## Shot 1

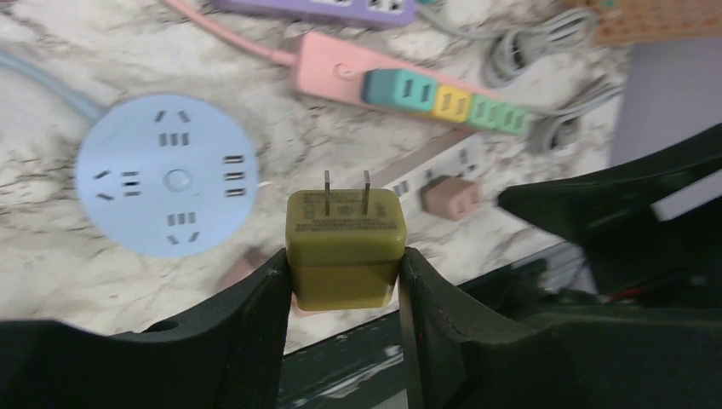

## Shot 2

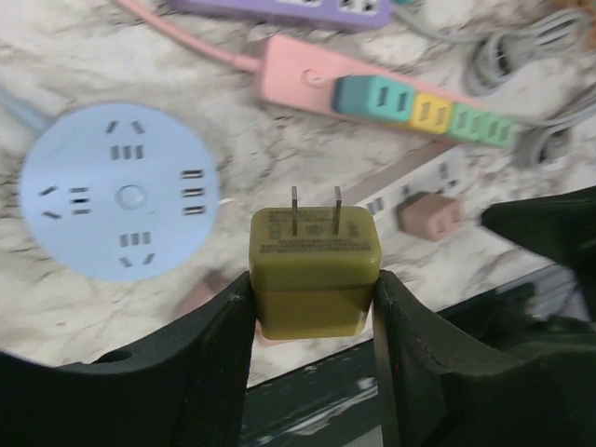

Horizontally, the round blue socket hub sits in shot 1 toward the left.
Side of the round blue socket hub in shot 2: left.
